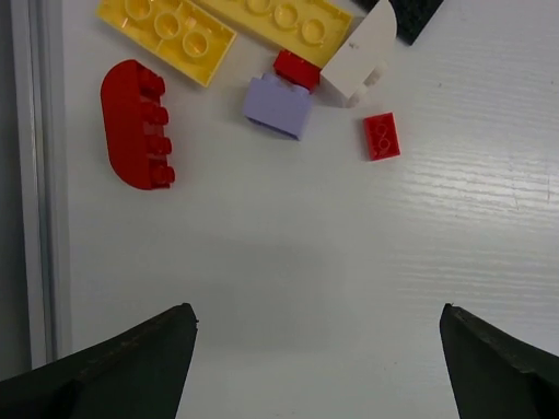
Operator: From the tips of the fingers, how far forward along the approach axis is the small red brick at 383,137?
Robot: 12.8 centimeters
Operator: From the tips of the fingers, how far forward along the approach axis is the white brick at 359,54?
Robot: 13.3 centimeters
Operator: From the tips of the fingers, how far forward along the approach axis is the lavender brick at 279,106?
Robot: 11.7 centimeters
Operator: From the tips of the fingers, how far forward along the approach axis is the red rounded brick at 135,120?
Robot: 11.0 centimeters
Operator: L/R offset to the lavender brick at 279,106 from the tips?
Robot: 2.0 centimeters left
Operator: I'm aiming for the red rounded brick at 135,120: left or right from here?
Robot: left
